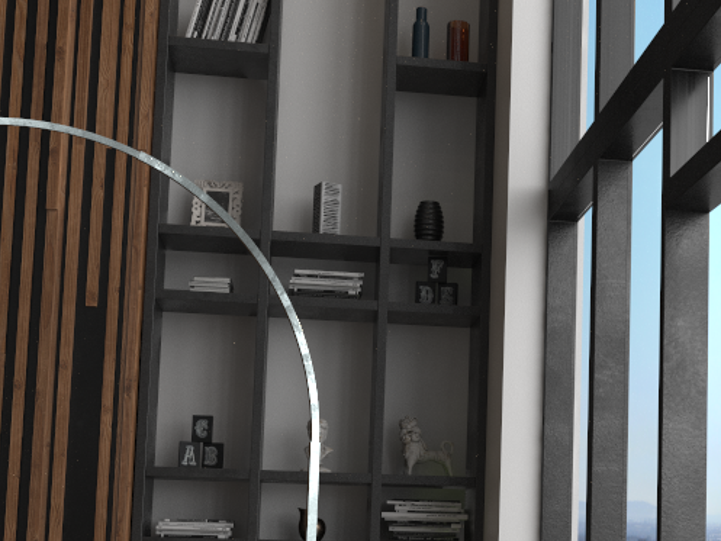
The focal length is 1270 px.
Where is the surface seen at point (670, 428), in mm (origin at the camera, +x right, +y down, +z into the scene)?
(828, 419, 3310)

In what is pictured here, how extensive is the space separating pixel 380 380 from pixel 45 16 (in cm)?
201

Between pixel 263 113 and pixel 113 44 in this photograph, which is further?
pixel 263 113

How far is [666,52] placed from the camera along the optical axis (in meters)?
3.53

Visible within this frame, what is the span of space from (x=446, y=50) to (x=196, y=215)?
1423mm

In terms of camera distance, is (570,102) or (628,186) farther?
(570,102)

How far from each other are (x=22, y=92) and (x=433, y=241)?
1773 millimetres

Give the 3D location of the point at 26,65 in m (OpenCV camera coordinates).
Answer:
(-1.34, -0.81, 5.49)

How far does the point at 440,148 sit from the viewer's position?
6021 mm

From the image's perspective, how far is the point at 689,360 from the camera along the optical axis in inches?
132

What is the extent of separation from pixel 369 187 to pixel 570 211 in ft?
4.12

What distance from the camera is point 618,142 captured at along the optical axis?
4.13m

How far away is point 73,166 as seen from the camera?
17.7 ft

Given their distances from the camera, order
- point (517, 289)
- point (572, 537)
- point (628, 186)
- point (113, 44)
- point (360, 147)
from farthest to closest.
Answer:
1. point (360, 147)
2. point (113, 44)
3. point (517, 289)
4. point (572, 537)
5. point (628, 186)

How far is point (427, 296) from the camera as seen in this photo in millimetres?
5632

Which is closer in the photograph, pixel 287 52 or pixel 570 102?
pixel 570 102

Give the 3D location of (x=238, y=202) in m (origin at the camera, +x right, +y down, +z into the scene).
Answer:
(-0.53, -0.29, 5.78)

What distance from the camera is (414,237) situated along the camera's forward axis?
19.4ft

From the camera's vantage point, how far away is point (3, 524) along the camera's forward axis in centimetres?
511

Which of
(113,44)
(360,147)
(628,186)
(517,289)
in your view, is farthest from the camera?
(360,147)

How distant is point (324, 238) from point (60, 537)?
1.64 m

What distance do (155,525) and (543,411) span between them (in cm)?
181

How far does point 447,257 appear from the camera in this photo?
5.71 m
